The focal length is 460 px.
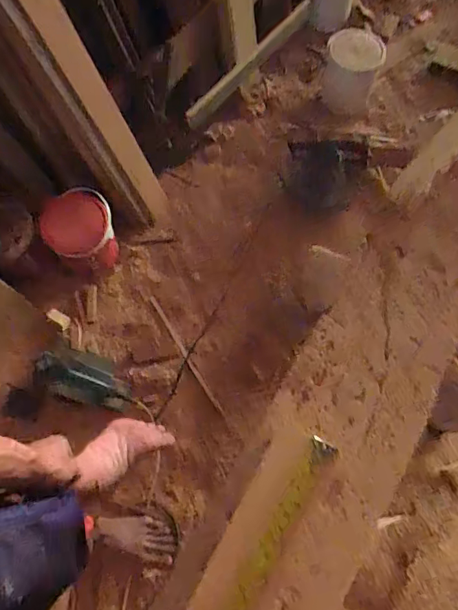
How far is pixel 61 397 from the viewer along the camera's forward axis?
3.818ft

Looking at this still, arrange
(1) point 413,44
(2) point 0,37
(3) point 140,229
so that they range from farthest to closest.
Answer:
1. (1) point 413,44
2. (3) point 140,229
3. (2) point 0,37

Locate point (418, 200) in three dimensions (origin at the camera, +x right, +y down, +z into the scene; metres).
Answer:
(0.220, -0.121, 0.531)

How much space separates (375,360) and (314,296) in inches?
3.69

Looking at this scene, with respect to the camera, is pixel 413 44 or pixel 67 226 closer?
pixel 67 226

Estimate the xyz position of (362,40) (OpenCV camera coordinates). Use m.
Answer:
(0.429, -0.850, 1.467)

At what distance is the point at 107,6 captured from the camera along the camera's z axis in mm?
1049

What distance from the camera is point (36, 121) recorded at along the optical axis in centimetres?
115.2

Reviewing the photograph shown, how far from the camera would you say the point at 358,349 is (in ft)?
1.58

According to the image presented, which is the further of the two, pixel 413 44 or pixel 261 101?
pixel 413 44

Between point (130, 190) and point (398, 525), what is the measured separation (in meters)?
1.11

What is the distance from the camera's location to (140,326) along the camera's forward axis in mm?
1343

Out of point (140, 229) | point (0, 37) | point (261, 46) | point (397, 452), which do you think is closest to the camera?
point (397, 452)

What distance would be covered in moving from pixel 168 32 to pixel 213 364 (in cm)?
89.3

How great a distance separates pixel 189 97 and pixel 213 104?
9.3 centimetres

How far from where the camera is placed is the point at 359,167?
5.017 ft

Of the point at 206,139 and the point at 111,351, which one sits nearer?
the point at 111,351

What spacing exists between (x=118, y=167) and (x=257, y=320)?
582 millimetres

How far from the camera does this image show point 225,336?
4.286ft

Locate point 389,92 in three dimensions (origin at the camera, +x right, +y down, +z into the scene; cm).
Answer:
(60.0, -79.4, 170.6)

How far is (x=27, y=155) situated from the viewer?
1.24 m

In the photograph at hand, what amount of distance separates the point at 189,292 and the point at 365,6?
1309 millimetres

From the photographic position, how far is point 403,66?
5.677ft
